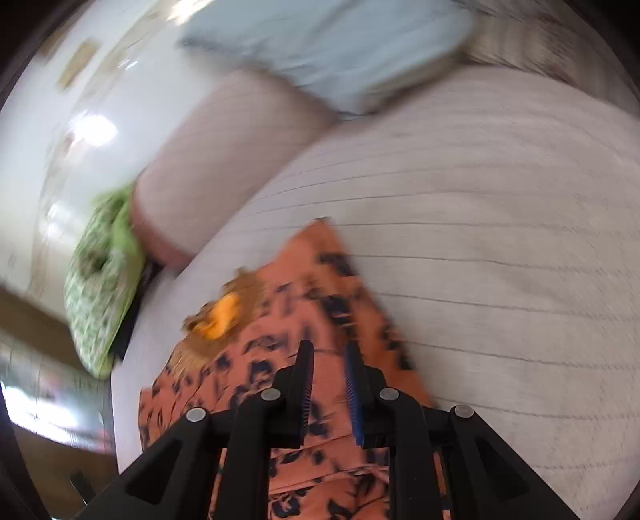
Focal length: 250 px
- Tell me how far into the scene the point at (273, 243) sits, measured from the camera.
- 25.3 cm, roughly.
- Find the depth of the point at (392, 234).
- Roughly 16.5 cm from the viewpoint.
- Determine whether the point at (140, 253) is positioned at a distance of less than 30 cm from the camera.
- No.
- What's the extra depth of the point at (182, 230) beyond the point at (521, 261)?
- 33.6 cm behind.
